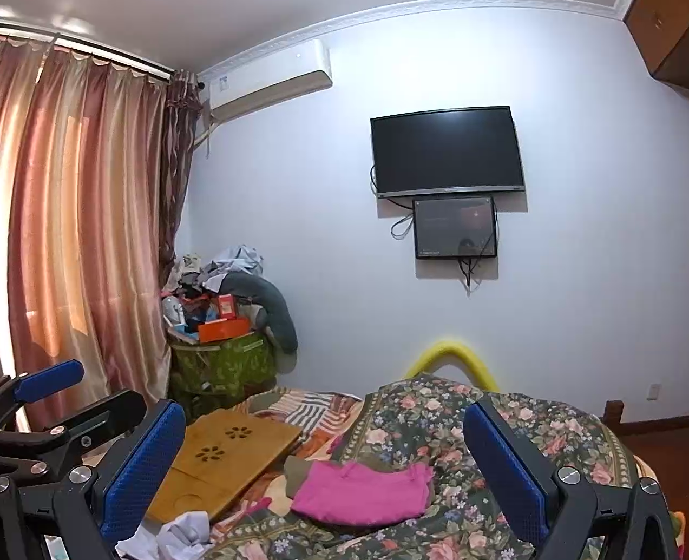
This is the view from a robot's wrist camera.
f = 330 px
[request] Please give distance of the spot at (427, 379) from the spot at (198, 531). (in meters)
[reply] 0.753 meters
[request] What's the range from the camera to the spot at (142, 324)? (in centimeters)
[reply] 153.5 centimeters
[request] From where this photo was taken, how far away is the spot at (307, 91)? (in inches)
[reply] 69.9 inches
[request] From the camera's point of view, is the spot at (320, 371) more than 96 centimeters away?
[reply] Yes
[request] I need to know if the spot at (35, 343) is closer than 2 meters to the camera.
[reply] Yes
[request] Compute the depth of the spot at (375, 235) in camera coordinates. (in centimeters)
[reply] 169.4 centimeters
